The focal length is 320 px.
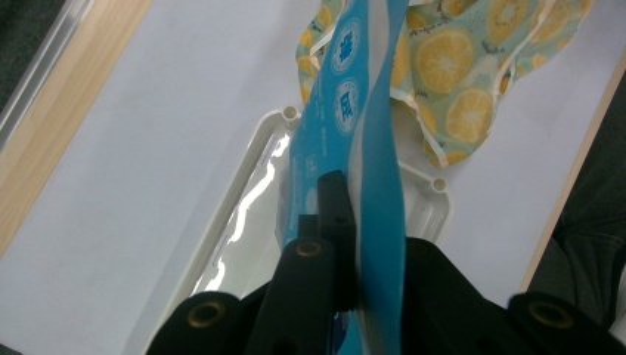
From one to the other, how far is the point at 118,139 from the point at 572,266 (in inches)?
24.32

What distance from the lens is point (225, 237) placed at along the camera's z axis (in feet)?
1.102

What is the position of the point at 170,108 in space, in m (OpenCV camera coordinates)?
(-0.155, -0.075, 0.346)

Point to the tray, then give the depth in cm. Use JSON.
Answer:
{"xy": [251, 206], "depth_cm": 33.9}

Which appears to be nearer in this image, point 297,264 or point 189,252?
point 297,264

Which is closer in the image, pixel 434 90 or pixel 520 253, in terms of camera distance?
pixel 434 90

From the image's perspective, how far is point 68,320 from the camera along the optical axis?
1.064 ft

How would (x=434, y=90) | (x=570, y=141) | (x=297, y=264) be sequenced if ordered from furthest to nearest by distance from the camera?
(x=570, y=141) → (x=434, y=90) → (x=297, y=264)

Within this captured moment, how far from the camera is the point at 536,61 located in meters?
0.353

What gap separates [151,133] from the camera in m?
0.343

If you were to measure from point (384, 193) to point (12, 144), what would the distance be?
434 mm

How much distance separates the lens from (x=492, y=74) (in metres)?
0.280

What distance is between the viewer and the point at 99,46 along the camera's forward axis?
352 millimetres

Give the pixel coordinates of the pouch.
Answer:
(369, 148)

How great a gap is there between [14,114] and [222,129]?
1.018 m

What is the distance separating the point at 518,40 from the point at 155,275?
1.355ft

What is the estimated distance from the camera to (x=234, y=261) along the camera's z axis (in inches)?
13.17

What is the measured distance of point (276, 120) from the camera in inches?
12.90

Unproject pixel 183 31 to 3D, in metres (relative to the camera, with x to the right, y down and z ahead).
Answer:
(-0.144, -0.162, 0.353)
